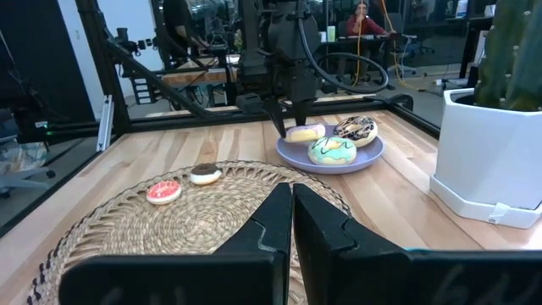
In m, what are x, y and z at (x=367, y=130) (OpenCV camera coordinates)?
(0.181, -0.043, 0.511)

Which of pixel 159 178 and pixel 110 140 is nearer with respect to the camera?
pixel 159 178

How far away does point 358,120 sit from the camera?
55.2 cm

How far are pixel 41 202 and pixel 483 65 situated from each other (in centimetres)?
65.9

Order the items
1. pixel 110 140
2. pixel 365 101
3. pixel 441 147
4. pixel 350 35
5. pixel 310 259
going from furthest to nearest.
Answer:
pixel 350 35
pixel 365 101
pixel 110 140
pixel 441 147
pixel 310 259

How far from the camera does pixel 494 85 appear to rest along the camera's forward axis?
11.99 inches

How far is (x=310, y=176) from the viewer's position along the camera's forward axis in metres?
0.45

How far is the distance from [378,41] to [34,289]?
4068 millimetres

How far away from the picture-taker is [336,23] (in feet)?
11.24

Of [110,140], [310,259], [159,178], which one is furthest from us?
[110,140]

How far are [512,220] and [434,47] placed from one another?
4.44 meters

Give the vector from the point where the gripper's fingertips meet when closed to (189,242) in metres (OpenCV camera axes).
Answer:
(-0.108, 0.088, 0.219)

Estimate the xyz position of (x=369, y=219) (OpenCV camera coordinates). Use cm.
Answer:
(12.6, 8.4, 35.0)

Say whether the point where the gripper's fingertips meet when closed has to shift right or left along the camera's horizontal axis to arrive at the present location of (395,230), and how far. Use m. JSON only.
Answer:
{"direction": "right", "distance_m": 0.138}

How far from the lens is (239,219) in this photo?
14.22 inches

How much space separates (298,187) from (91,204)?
0.45 metres

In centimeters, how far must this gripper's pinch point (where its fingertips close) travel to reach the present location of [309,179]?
33.9

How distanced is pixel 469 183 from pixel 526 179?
0.05 meters

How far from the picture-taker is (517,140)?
0.28 metres

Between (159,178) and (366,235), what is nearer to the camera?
(366,235)

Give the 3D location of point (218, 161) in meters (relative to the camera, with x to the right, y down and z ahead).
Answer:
(-0.102, 0.016, 0.536)

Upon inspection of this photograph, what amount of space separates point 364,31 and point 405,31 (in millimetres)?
789

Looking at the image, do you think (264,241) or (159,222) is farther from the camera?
(159,222)

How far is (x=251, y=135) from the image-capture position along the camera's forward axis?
2.146ft

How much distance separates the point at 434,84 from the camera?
391.0 cm

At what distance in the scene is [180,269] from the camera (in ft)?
0.12

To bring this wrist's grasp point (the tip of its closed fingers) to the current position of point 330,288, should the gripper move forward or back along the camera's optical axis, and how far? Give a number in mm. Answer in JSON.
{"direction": "back", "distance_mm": 44}
